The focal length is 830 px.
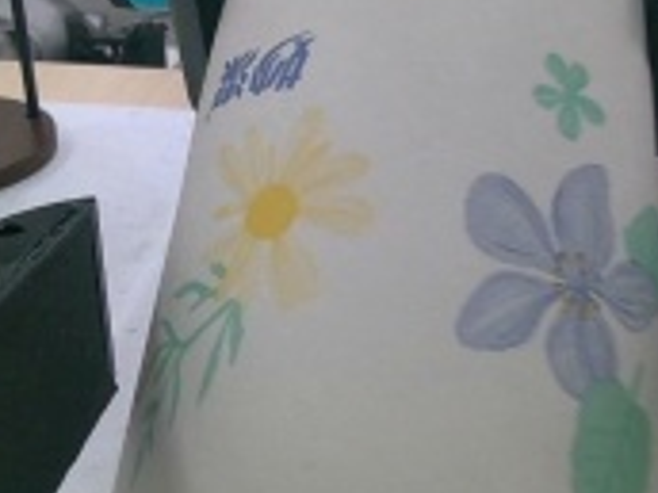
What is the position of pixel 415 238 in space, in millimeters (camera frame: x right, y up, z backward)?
(8, 1, -81)

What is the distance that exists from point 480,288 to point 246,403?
2.5 cm

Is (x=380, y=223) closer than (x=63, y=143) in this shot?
Yes

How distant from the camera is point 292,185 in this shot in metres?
0.085

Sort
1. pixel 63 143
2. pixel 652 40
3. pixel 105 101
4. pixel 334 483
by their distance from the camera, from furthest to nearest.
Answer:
1. pixel 105 101
2. pixel 63 143
3. pixel 652 40
4. pixel 334 483

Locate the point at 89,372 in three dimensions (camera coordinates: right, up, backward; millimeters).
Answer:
(-28, -15, -100)

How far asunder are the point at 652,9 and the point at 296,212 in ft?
0.179

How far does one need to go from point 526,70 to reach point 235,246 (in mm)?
36

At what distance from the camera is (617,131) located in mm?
90

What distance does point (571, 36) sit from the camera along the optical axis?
0.091m

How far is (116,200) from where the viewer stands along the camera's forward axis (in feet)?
1.389

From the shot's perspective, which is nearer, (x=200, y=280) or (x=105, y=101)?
(x=200, y=280)

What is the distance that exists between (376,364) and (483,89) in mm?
31

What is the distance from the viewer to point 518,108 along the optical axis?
3.37 inches

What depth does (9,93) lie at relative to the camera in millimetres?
531

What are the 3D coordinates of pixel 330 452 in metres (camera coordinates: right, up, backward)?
(0.000, -0.019, -0.075)

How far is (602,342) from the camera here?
0.080 meters

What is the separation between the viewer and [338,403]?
0.076 meters

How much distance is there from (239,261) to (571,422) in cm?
3.6

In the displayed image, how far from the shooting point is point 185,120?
20.03 inches

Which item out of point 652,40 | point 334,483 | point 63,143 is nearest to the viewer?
point 334,483
